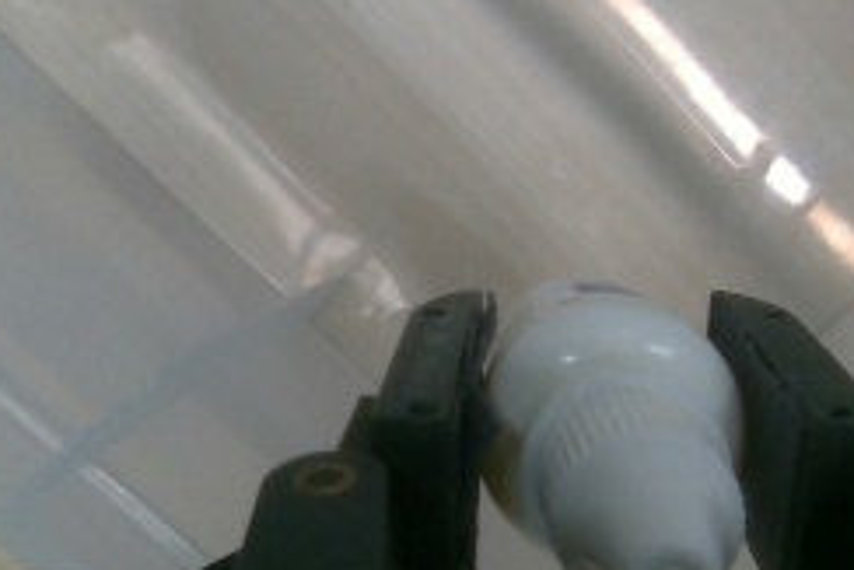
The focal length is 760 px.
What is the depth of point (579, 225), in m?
0.182
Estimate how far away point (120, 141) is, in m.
0.179
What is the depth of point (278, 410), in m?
0.192
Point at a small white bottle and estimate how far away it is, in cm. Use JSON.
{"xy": [614, 452], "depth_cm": 7.3}
